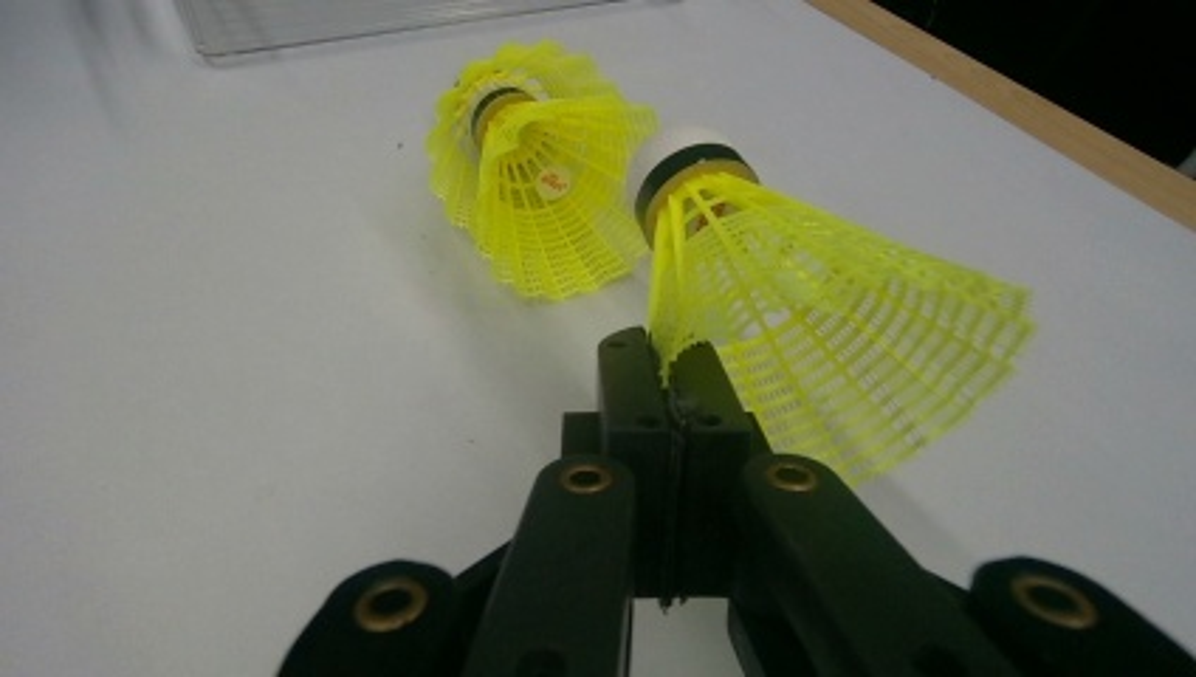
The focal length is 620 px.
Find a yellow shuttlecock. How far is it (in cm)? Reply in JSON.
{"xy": [537, 133], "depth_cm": 19.9}
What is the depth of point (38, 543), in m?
0.13
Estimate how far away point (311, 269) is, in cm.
19.1
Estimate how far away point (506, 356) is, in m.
0.18
